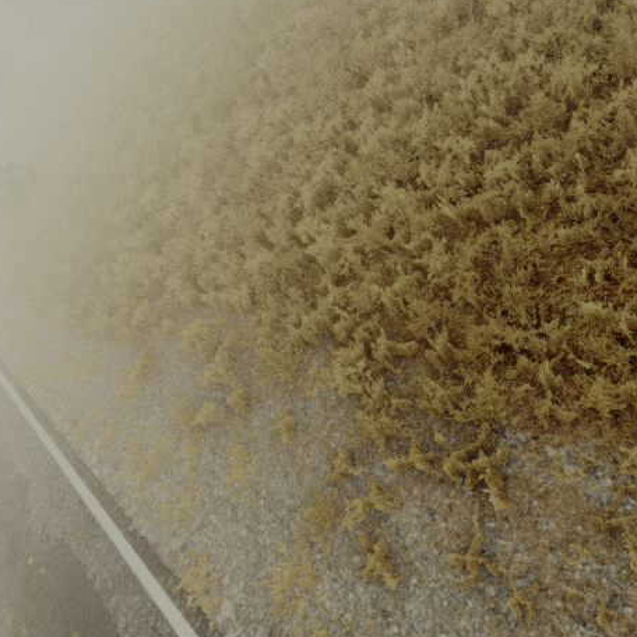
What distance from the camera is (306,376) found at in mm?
5887

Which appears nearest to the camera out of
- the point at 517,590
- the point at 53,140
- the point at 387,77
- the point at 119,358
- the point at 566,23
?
the point at 517,590

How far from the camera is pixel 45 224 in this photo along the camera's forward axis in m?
14.6

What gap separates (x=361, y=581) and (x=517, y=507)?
5.51 feet

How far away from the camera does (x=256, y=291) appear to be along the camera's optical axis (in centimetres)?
684

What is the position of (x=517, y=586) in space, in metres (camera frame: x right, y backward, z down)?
(1.59, -3.84, 2.15)

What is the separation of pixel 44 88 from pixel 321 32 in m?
26.1

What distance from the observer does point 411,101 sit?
6.50m

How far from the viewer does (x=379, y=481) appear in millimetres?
4820

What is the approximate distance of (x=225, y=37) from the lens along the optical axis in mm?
11507

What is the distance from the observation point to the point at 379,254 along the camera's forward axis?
246 inches

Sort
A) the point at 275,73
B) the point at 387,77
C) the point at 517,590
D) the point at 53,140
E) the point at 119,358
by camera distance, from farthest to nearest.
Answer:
the point at 53,140, the point at 275,73, the point at 119,358, the point at 387,77, the point at 517,590

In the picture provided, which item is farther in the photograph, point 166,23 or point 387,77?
point 166,23

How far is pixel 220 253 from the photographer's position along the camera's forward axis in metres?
7.76

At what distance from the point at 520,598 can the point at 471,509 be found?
74cm

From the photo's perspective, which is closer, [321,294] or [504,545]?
[504,545]

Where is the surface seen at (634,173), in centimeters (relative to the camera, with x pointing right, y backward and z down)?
(290, -423, -134)

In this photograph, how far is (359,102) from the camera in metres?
7.30

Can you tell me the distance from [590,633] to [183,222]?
330 inches

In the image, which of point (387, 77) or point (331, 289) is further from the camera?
point (387, 77)

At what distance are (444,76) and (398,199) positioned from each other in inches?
88.5

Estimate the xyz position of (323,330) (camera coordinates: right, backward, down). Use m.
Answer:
(0.05, -6.14, 0.15)
